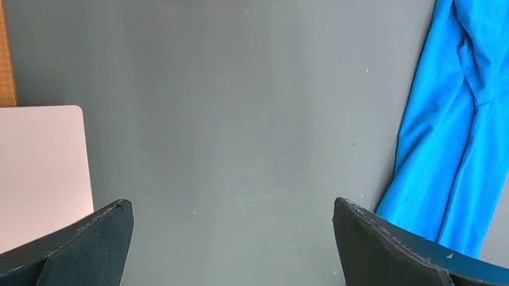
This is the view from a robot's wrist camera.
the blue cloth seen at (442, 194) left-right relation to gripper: Right
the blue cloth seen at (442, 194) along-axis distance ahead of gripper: 16.9 cm
